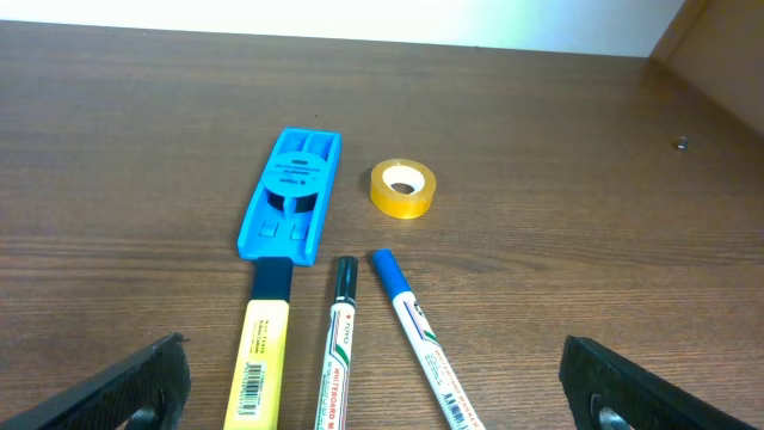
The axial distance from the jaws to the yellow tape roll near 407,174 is 0.247 m.
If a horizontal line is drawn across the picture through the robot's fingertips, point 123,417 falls below it.
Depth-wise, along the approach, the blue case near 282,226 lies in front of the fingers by 0.186 m.
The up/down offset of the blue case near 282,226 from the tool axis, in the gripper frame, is 0.057 m down.
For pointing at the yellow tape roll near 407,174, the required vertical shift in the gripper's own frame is down.
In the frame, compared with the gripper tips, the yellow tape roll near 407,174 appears higher.
